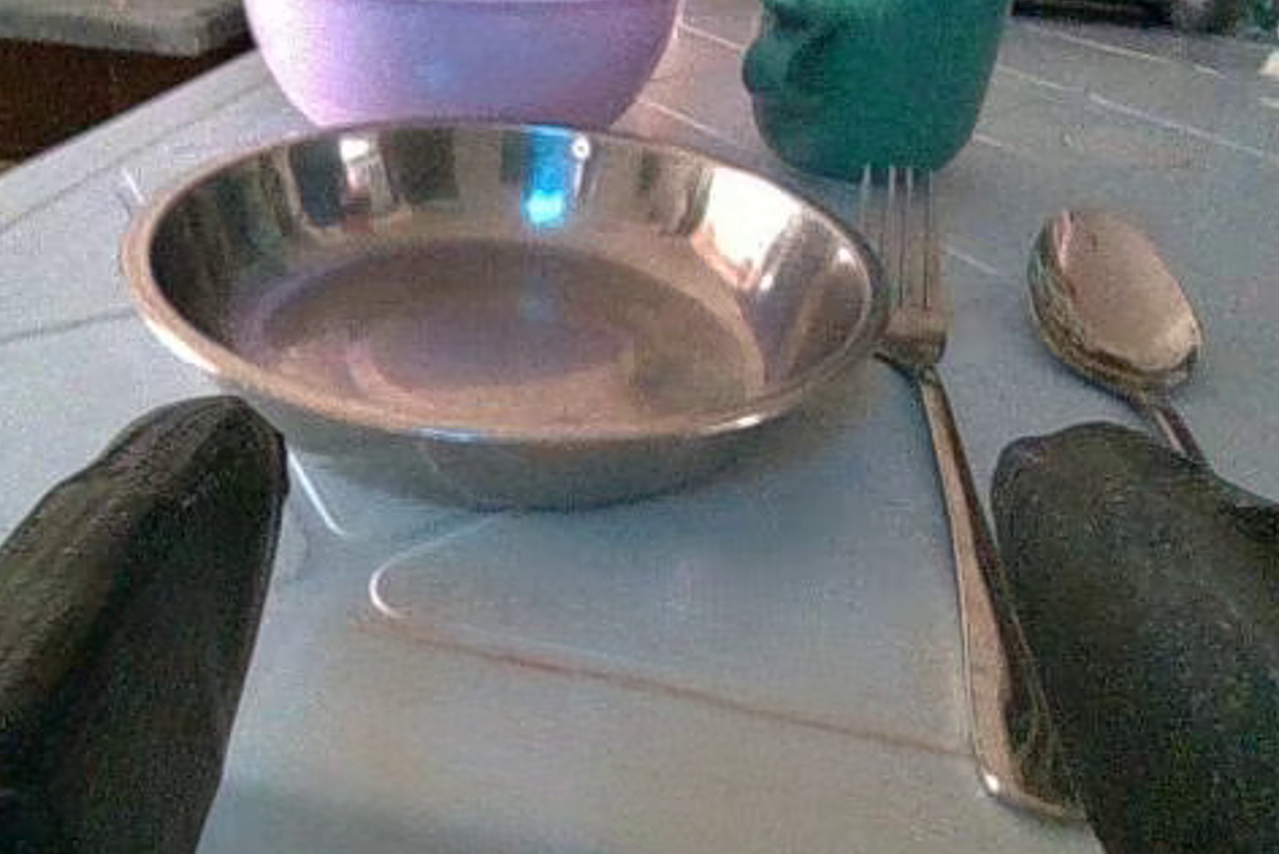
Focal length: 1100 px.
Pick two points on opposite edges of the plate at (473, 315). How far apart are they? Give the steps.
Real size ≈ 13.7 cm
Endpoints: (138, 309), (877, 324)
Apparent size = √((877 − 138)² + (324 − 309)²) = 739 px
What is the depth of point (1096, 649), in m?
0.08
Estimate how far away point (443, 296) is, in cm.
26.9
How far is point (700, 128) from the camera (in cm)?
43.6
